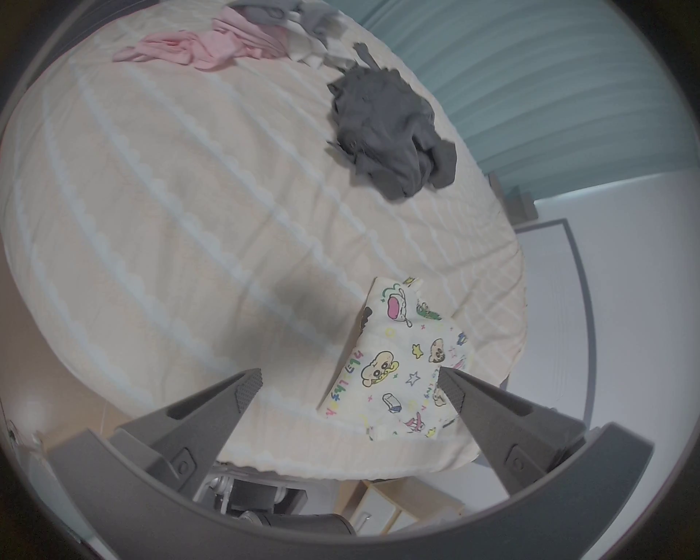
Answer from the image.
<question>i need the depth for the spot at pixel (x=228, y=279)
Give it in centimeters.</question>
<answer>~15.9 cm.</answer>
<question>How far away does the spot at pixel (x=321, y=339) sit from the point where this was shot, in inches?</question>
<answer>~8.2 in.</answer>
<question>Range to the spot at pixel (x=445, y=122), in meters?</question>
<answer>~0.693 m.</answer>
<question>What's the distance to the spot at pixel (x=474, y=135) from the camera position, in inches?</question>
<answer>~37.7 in.</answer>
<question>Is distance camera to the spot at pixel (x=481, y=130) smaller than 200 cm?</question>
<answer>Yes.</answer>
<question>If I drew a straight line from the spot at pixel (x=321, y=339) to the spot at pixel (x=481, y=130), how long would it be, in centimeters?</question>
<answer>~159.2 cm.</answer>
